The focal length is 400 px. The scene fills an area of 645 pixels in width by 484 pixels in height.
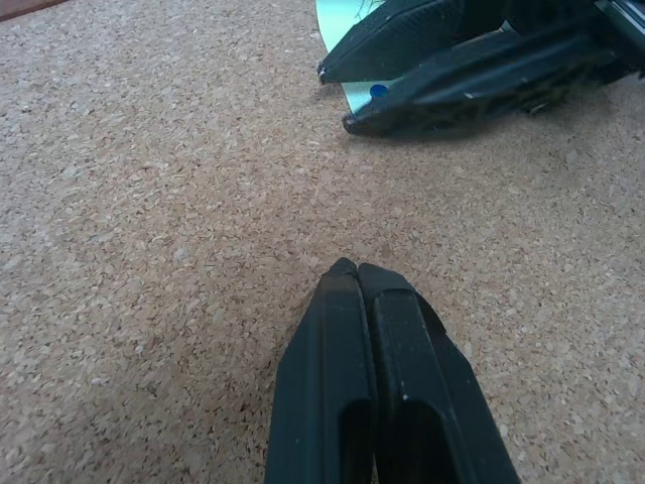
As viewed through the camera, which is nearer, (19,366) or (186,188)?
(19,366)

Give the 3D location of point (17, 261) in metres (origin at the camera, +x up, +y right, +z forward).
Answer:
(-0.004, -0.077, 0.099)

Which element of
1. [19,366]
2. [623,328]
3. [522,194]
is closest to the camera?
[19,366]

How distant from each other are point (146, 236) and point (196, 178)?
2.3cm

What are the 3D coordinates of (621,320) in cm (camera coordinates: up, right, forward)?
(-2.2, 8.6, 11.2)

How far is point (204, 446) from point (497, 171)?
0.122 m

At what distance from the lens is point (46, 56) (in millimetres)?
139

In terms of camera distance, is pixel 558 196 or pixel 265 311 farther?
pixel 558 196

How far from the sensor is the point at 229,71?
14.7 cm

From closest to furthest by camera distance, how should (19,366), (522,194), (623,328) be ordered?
(19,366)
(623,328)
(522,194)

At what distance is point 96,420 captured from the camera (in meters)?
0.084

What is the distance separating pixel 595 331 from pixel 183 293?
0.112m

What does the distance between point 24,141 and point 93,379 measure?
0.262 feet

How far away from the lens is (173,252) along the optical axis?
106mm

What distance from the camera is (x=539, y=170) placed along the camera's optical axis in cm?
14.0

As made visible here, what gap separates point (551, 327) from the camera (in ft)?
0.355

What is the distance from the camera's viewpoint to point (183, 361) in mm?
92

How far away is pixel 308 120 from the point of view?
138mm

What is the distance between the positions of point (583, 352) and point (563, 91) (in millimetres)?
90

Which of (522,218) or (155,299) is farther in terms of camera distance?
(522,218)

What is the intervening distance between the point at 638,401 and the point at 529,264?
0.043 meters

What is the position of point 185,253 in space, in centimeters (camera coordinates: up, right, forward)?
(-0.2, -3.7, 10.6)

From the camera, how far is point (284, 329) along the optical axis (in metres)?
0.099
